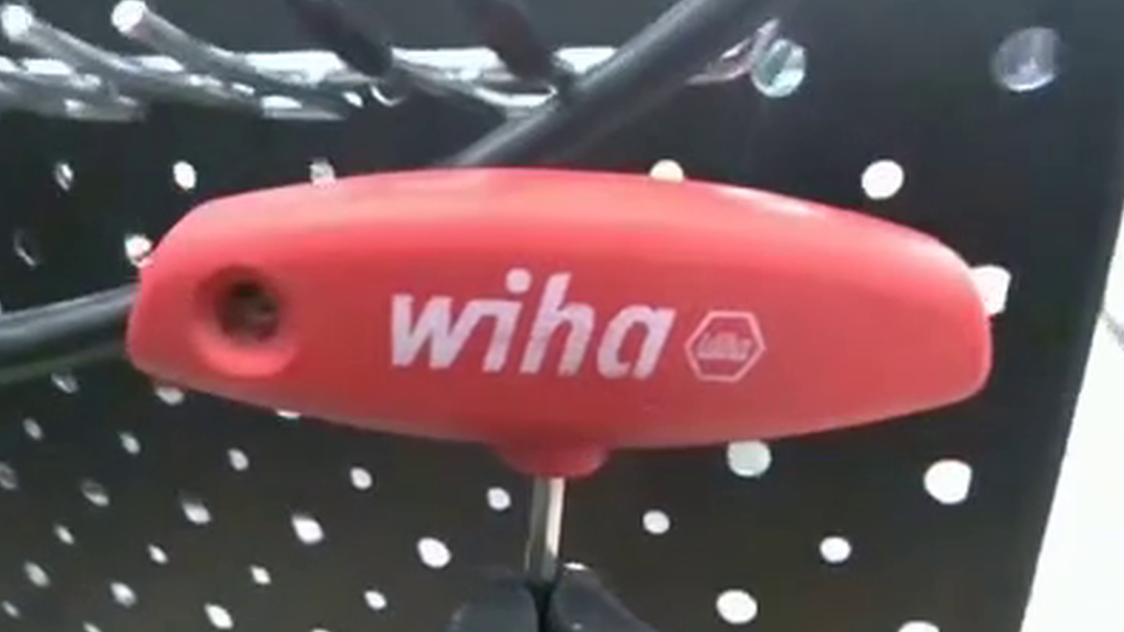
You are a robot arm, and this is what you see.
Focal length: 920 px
width (the red handle) ... 29 mm
the red handle max extent ... 80 mm
depth of the red handle ... 81 mm
